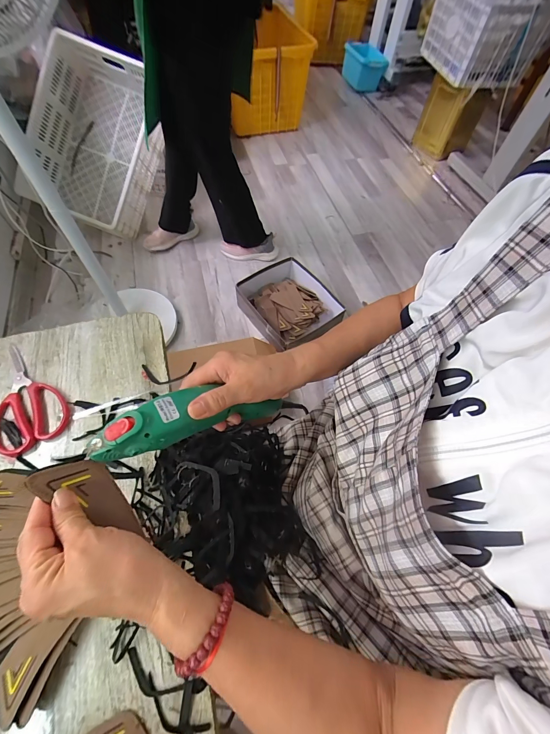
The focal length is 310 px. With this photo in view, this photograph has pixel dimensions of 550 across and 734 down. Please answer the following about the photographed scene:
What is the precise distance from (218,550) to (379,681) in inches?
7.27

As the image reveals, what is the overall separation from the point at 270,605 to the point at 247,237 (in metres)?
1.29

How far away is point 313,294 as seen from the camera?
1.22 meters

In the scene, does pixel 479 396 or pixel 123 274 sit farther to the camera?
pixel 123 274

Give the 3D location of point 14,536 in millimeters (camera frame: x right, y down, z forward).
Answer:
(-300, 195, 355)

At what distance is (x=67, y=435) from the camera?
44.1 cm

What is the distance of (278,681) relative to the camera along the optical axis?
20.6 centimetres

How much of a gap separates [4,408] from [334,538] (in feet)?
1.64

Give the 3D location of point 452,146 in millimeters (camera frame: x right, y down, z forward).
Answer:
(1127, -1401, 1960)

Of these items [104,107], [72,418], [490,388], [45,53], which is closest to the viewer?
[490,388]

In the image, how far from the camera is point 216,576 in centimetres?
32.8

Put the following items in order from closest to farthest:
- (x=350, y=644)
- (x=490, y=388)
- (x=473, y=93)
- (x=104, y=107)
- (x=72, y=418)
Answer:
1. (x=490, y=388)
2. (x=350, y=644)
3. (x=72, y=418)
4. (x=104, y=107)
5. (x=473, y=93)

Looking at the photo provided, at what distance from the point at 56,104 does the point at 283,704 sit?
204.2 centimetres

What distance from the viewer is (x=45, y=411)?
45.6cm

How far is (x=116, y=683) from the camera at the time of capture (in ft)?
1.04

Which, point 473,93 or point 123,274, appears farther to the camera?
point 473,93

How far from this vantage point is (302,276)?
124.8 cm

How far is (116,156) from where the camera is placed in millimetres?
1440

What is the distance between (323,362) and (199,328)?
0.95 m

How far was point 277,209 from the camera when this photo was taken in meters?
1.61

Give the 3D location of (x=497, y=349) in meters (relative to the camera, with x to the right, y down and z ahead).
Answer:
(0.147, -0.011, 0.205)

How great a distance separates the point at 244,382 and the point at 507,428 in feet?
0.68

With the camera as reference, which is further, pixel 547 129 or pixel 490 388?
pixel 547 129
